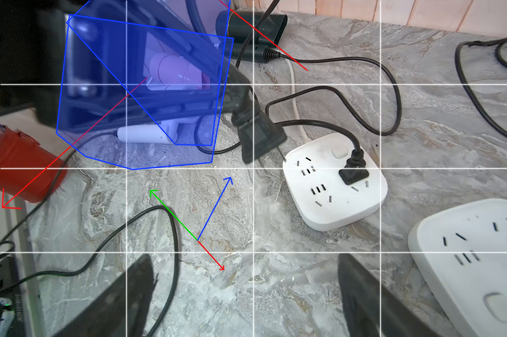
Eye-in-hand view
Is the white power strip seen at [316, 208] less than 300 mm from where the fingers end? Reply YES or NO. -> YES
